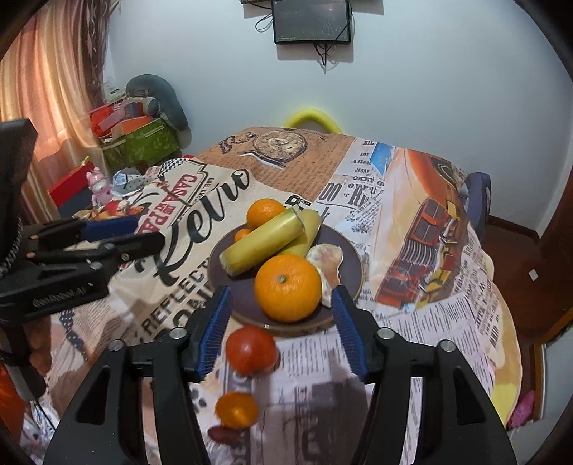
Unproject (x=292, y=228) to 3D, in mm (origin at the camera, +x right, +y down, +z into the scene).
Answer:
(14, -9, 254)

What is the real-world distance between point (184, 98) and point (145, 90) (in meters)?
0.304

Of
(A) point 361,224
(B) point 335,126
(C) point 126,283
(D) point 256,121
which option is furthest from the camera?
(D) point 256,121

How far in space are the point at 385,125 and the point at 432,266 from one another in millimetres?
1084

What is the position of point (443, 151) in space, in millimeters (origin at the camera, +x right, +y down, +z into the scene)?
(970, -505, 973)

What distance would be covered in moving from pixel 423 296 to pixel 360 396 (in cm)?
14.4

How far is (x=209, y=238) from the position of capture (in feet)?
1.102

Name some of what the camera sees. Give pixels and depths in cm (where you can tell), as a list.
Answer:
- dark plate (351, 258): 28.3 cm
- small mandarin (236, 410): 13.8 cm
- dark date-like fruit (222, 435)
- red tomato (251, 351): 17.0 cm

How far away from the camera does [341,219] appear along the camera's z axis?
351 millimetres

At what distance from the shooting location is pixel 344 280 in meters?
0.256

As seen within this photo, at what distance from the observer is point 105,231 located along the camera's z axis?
0.150m

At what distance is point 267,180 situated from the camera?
1.439 ft

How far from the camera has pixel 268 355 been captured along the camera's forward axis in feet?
0.566

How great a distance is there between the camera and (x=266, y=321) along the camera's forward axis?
0.693 ft

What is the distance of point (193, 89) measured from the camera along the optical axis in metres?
1.165

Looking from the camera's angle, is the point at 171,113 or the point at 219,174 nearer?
the point at 219,174

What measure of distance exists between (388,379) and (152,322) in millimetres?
266

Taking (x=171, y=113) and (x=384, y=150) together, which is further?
(x=171, y=113)
